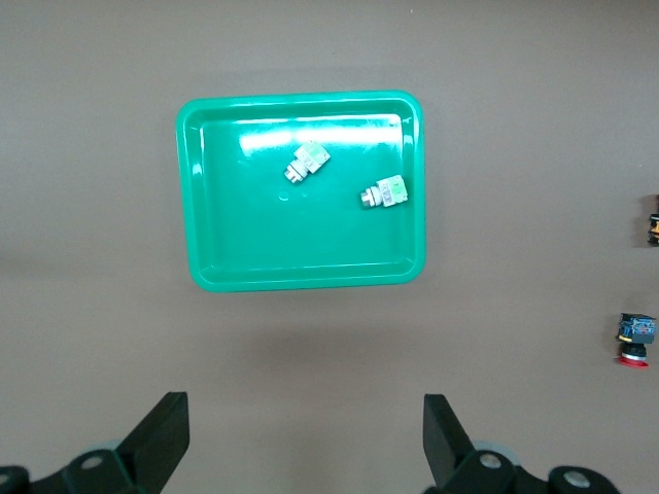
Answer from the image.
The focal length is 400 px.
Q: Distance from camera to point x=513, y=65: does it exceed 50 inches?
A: no
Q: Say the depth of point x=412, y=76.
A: Point x=412, y=76 appears at a camera distance of 21.9 inches.
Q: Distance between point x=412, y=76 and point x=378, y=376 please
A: The distance from point x=412, y=76 to point x=378, y=376 is 17.5 inches.
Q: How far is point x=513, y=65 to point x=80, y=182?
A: distance from point x=513, y=65 to point x=80, y=182 is roughly 25.1 inches
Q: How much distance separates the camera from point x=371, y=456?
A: The distance between the camera and point x=371, y=456 comes out to 25.1 inches.
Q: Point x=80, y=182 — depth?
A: Point x=80, y=182 appears at a camera distance of 22.4 inches.
